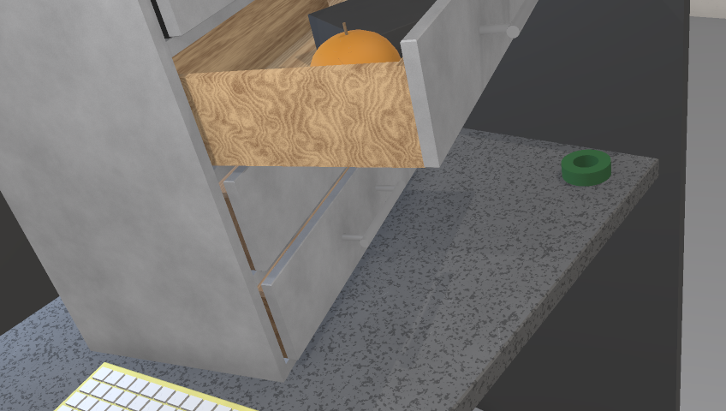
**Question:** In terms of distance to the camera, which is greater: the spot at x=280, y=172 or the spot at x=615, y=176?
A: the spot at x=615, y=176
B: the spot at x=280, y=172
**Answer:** A

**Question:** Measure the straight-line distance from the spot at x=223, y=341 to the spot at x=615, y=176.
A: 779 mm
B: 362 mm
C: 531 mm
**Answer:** C

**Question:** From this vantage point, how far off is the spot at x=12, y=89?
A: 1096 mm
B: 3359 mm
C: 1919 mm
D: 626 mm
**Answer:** D

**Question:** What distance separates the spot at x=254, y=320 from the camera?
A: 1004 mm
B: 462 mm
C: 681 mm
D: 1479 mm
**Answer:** C

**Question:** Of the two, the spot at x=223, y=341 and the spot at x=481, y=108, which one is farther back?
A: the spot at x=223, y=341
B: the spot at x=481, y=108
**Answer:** B

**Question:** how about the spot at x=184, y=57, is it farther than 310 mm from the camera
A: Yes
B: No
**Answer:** A

